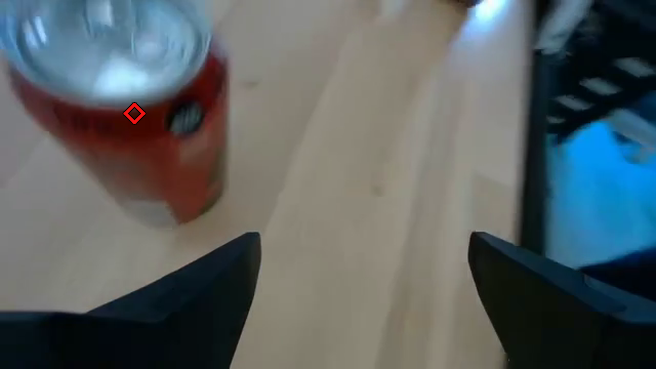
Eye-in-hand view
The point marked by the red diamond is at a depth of 0.099 m.
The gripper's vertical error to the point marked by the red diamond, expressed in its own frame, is 0.043 m up.
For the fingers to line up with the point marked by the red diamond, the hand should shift 0.070 m left.
